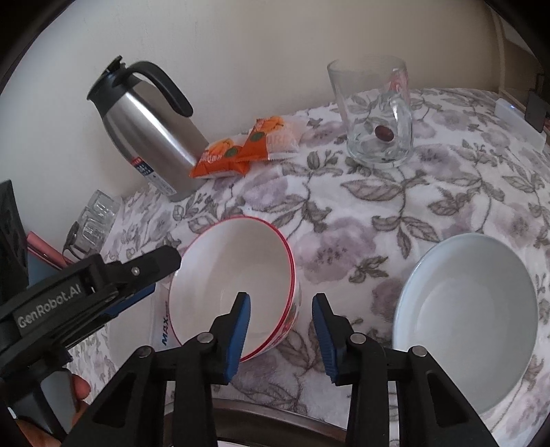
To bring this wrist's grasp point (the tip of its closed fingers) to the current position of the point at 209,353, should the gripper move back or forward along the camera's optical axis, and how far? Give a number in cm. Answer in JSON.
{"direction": "back", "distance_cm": 5.8}

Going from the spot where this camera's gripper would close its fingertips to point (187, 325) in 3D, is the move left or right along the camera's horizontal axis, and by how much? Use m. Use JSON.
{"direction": "left", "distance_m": 0.077}

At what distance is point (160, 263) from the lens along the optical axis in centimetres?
11.5

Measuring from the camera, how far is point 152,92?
21.3cm

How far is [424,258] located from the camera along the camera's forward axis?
0.103 meters

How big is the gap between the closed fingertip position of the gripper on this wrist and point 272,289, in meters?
0.053

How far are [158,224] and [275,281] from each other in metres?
0.275

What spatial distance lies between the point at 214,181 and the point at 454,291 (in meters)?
0.340

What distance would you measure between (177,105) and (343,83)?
204 millimetres

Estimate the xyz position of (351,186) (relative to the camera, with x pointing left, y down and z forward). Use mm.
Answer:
(-75, -58, 206)

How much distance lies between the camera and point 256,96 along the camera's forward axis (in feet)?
1.072

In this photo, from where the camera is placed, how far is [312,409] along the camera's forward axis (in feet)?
0.412

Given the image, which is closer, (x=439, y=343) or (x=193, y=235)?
(x=439, y=343)

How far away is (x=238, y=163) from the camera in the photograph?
27.4 cm

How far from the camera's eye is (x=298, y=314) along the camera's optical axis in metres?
0.167

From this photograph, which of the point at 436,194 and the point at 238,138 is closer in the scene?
the point at 436,194

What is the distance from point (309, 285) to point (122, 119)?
34.0cm

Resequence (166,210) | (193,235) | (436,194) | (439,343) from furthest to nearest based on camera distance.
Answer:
1. (166,210)
2. (193,235)
3. (436,194)
4. (439,343)

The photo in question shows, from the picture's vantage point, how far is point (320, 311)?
0.313 feet

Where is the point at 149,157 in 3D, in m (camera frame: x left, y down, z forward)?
(0.197, -0.129, 0.258)

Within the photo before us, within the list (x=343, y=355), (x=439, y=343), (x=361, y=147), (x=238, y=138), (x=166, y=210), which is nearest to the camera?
(x=343, y=355)

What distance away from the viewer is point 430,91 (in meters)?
0.235

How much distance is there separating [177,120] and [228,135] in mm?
150

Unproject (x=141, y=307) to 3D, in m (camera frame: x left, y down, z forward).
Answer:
(0.134, 0.063, 0.167)

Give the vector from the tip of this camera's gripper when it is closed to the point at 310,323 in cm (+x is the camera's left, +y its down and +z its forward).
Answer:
(-2.5, 3.0, 3.5)

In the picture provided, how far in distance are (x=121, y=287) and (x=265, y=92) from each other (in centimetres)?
38.8

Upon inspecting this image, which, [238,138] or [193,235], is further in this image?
[238,138]
